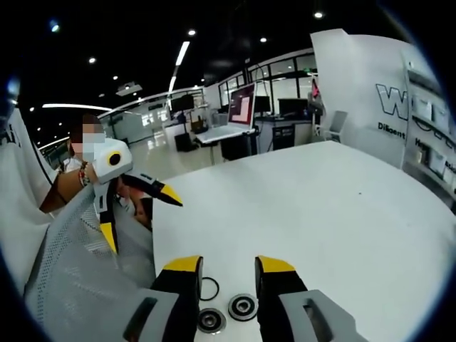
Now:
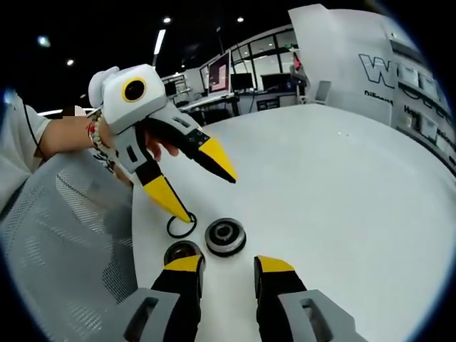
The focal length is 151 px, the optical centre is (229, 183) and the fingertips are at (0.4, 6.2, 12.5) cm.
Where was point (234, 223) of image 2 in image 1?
[250, 298]
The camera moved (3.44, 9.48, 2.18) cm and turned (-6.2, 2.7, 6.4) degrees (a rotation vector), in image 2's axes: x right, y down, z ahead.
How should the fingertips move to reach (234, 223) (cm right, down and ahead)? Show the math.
Same point in image 1: (250, 298)
Lens distortion: too large to triangulate
Depth ≈ 15.7 cm
Right of the camera = (x - centre x) · depth / focal length = (234 - 229) · 15.7 / 151 = 0.5 cm
Down from the camera = (y - centre y) · depth / focal length = (223 - 183) · 15.7 / 151 = 4.2 cm
From the fingertips = (right, down, depth) - fingertips = (0.5, 4.2, 15.7) - (0.4, 6.2, 12.5) = (0.1, -2.0, 3.2) cm
Would closing now pinch that exact spot? no
